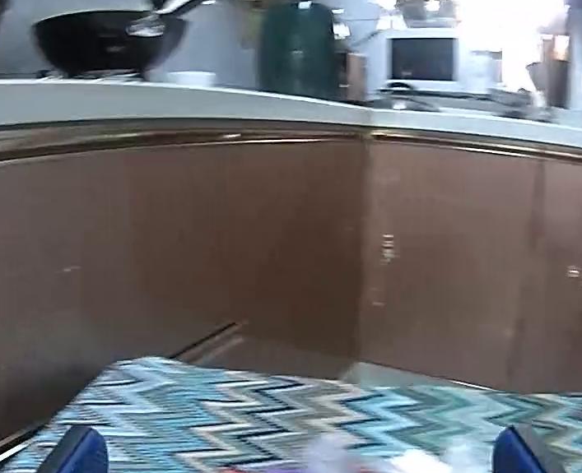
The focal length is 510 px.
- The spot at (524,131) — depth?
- Maybe 43.6 inches.
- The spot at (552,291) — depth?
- Maybe 44.7 inches.
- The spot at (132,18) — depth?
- Maybe 31.1 inches.
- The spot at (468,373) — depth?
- Maybe 50.4 inches.
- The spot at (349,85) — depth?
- Maybe 54.1 inches.
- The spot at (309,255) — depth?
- Maybe 42.2 inches.
